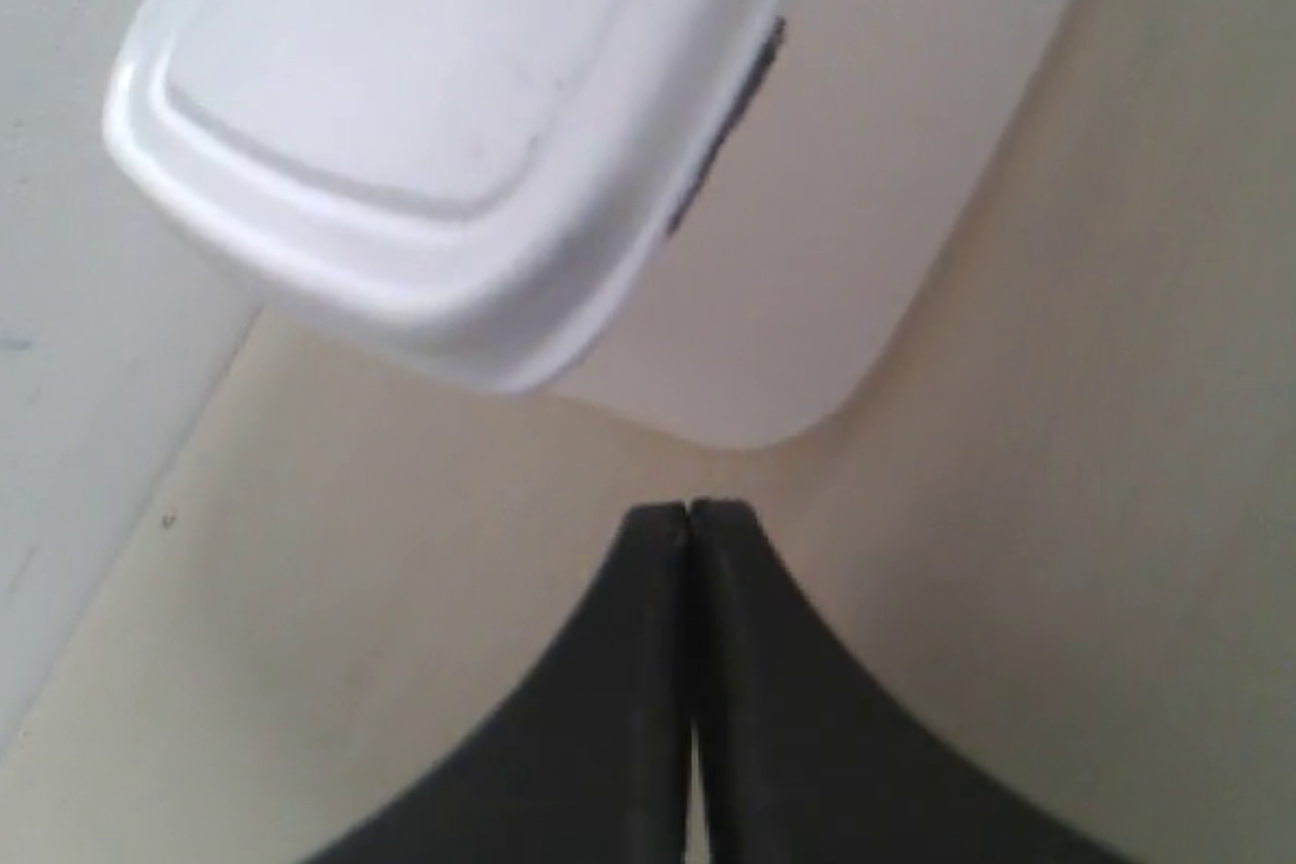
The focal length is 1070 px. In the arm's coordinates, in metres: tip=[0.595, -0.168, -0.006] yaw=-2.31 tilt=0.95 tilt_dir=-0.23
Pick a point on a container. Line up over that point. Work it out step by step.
Container: at (463, 62)
Where the gripper would land: (815, 617)
Error right in the picture ≈ -0.012 m
Error up in the picture ≈ 0.056 m
Picture right, in the arm's axes = (cos(yaw), sin(yaw)) = (cos(-2.31), sin(-2.31)) = (-0.674, -0.739)
Picture up, in the arm's axes = (-sin(yaw), cos(yaw)) = (0.739, -0.674)
Move = error right × picture right + error up × picture up = -0.012 × (-0.674, -0.739) + 0.056 × (0.739, -0.674) = (0.049, -0.029) m
New position = tip + move = (0.595, -0.168) + (0.049, -0.029) = (0.644, -0.197) m
Length of the move = √(0.049² + (-0.029)²) = 0.057 m
Lined up to begin with (within 0.02 m)? 0.057 ≥ 0.02, so no
